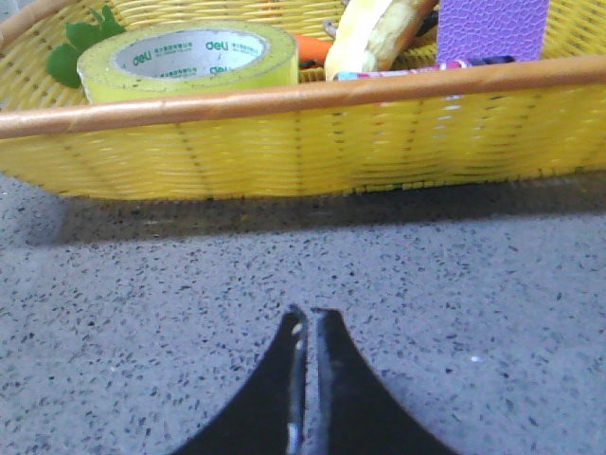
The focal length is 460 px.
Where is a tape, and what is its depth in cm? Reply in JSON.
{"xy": [190, 59], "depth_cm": 28.4}
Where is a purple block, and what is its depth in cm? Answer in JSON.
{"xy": [492, 28], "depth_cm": 27.6}
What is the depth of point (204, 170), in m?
0.199
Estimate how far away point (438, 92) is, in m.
0.163
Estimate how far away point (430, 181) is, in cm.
21.9
